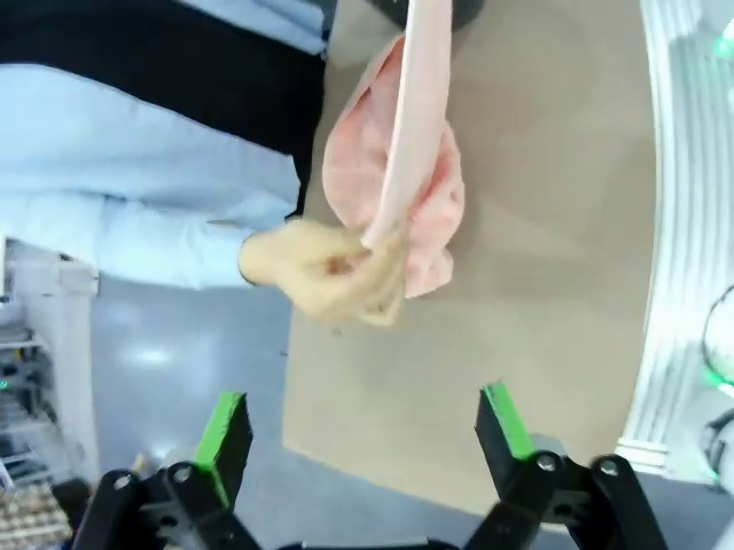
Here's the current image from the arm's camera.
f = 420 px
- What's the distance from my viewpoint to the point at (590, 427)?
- 20.9 inches
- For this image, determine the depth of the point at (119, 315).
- 101.7 inches
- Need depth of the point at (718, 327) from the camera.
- 21.6 inches
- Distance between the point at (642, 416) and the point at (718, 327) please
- 8.6 inches
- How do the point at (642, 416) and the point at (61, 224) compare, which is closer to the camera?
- the point at (61, 224)
